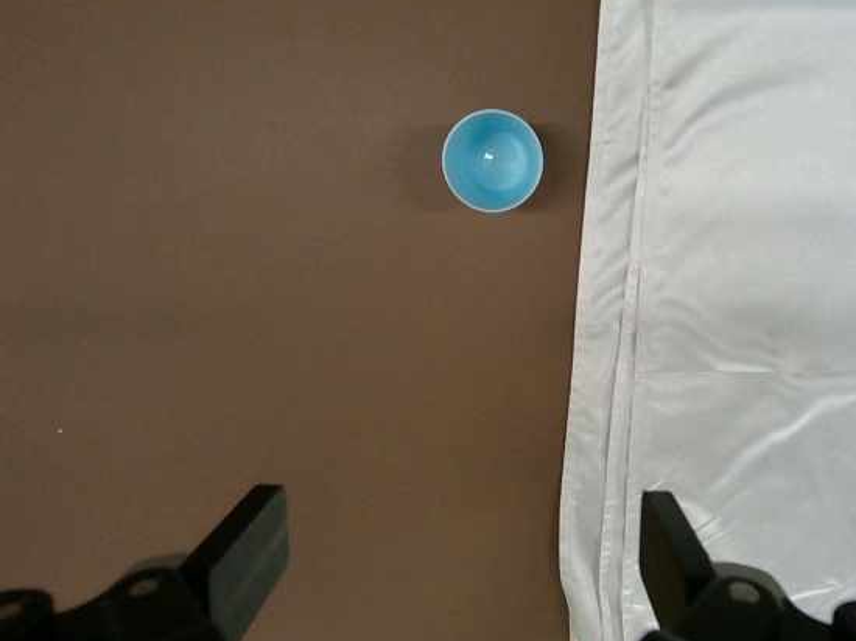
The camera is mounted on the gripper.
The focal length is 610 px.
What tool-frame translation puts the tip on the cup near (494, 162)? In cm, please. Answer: Right by 0.2 cm, then up by 14.1 cm, then forward by 37.8 cm
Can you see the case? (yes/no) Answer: No
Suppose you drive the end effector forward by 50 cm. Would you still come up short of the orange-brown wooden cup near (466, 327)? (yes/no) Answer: No orange-brown wooden cup in view
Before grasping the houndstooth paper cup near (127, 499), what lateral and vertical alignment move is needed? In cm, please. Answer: Can't see any houndstooth paper cup
